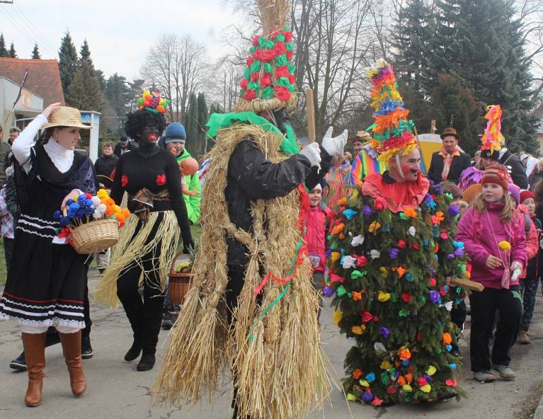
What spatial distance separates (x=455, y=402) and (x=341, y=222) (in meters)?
1.60

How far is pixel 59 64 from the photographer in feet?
193

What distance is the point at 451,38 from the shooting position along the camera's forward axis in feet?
92.1

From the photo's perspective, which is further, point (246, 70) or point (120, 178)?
point (120, 178)

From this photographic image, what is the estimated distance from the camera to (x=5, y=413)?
4.15 metres

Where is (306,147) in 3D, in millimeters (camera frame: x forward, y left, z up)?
(3299, -191, 340)

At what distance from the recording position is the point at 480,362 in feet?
16.6

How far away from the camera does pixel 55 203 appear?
14.4 feet

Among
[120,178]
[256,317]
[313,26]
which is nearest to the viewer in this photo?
[256,317]

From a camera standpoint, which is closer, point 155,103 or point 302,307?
point 302,307

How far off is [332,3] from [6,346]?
24.2 metres

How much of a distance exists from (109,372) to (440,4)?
27.4 m

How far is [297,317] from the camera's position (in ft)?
10.6

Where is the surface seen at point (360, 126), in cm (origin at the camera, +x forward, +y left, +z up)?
(2911, -426, 398)

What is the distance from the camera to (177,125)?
280 inches

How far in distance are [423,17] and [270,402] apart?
1164 inches

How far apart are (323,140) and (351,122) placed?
25.8m

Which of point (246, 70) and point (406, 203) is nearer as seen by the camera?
point (246, 70)

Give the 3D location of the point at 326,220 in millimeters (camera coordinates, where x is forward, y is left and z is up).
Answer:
(4922, -450, -88)

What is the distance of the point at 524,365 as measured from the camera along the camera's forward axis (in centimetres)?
550

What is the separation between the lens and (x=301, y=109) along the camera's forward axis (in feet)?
70.5

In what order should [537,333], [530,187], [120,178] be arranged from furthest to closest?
1. [530,187]
2. [537,333]
3. [120,178]

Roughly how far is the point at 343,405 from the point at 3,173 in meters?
5.98
